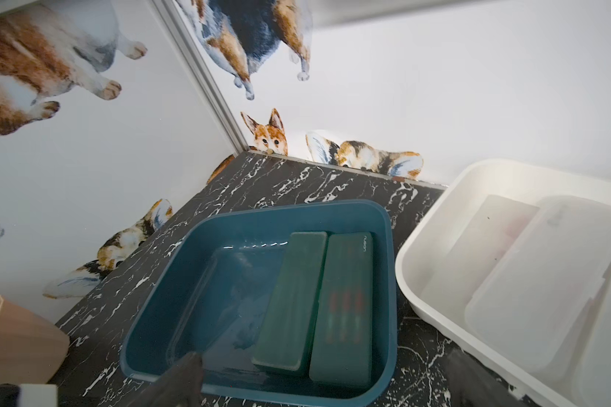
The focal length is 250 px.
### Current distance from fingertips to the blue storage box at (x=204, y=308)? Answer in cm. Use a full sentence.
The separation between the fingertips and the blue storage box measures 38.3 cm.

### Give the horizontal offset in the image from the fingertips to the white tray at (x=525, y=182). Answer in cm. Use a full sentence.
Relative to the jaws, the side-to-side position of the white tray at (x=525, y=182) is 26.8 cm right.

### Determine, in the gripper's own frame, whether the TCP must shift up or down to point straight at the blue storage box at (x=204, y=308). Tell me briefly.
It's down.

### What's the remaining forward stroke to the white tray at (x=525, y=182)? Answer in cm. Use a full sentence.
The forward distance from the fingertips along the approach axis to the white tray at (x=525, y=182) is 26.0 cm.

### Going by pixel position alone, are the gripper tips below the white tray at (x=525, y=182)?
Yes.

